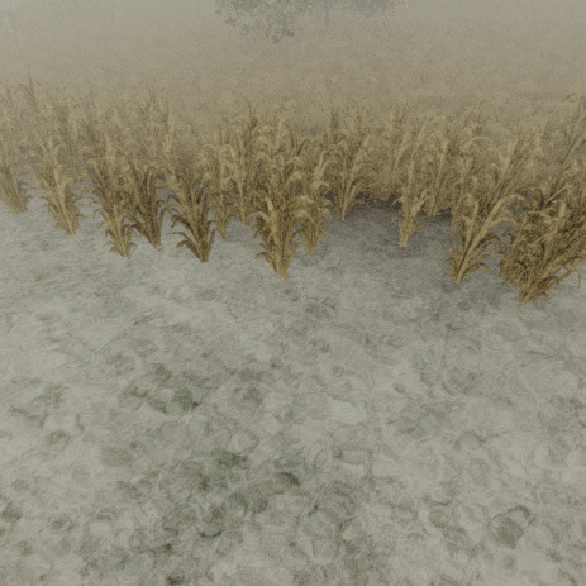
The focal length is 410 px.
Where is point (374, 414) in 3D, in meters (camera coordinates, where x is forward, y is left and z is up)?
(5.22, -1.02, -1.58)

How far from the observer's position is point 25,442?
4.66 meters

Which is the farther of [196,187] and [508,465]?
[196,187]

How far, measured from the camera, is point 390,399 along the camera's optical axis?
213 inches

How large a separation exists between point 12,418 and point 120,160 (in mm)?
4948

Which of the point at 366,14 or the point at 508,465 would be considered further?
the point at 366,14

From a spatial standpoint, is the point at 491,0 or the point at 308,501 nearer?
the point at 308,501

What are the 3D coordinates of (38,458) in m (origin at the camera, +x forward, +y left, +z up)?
(4.51, 3.06, -2.00)

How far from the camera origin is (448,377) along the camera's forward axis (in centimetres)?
574

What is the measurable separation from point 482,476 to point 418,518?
96 centimetres

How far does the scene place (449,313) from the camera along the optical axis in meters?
6.73

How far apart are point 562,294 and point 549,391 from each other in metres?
2.28

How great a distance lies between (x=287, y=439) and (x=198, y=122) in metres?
10.3

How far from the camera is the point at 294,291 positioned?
23.0ft

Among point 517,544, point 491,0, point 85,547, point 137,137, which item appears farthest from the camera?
point 491,0

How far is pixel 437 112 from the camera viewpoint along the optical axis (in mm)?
13521

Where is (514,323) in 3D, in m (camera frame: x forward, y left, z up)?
(6.62, -3.42, -0.50)

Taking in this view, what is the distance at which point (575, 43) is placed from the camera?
2083 centimetres

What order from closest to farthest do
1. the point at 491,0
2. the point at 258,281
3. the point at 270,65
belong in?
the point at 258,281 < the point at 270,65 < the point at 491,0

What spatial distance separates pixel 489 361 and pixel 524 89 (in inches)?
503

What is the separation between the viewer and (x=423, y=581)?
383 cm

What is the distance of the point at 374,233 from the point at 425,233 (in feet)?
3.38

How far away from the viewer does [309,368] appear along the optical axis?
5.74 metres
